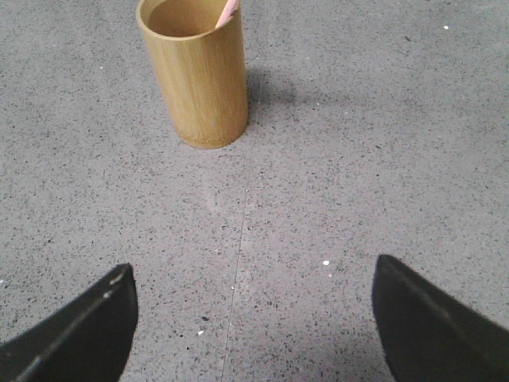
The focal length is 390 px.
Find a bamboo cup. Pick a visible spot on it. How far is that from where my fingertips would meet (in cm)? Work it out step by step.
Where the fingertips would meet: pixel (259, 288), depth ≈ 11.7 cm
Bamboo cup: pixel (199, 64), depth ≈ 29.6 cm
Forward = object depth - fingertip depth = 29.6 - 11.7 = 17.9 cm
Right of the fingertips ≈ -4.5 cm
Down from the fingertips ≈ -12.2 cm
Distance = √(forward² + right² + down²) = √(17.9² + (-4.5)² + (-12.2)²) = 22.1 cm
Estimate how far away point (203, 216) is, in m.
0.348
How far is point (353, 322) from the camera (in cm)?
29.2
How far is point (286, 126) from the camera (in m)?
0.402
